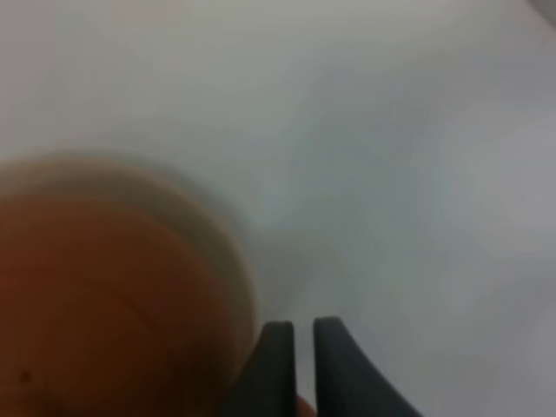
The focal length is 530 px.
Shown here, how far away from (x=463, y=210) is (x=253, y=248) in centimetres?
7.8

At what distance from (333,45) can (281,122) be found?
32mm

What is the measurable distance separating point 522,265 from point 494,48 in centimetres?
8.0

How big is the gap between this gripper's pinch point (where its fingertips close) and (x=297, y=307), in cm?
5.7

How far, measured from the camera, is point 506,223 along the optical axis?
0.195 m

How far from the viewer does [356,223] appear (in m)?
0.182

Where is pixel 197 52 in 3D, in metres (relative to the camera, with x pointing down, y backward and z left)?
(-0.051, -0.174, 0.027)

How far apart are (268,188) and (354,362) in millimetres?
88

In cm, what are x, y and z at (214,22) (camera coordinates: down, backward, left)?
(-6.2, -17.5, 2.2)

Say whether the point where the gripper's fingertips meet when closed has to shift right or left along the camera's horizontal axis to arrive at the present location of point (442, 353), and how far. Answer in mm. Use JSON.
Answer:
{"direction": "right", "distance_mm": 55}

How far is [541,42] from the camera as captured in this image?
0.201 m

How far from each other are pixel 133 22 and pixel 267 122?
0.053m

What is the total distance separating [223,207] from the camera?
0.573 ft

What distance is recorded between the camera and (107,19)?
16.8cm

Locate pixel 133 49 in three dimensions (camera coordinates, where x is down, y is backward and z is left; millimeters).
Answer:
(-51, -170, 47)

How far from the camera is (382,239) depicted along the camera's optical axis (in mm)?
185

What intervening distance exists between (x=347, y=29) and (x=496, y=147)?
69 millimetres

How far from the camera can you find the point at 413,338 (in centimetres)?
18.7

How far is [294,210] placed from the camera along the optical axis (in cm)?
17.7

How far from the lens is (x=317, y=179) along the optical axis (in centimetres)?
17.9

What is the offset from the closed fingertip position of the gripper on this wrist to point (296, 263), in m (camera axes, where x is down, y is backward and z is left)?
(-0.012, -0.057, -0.003)
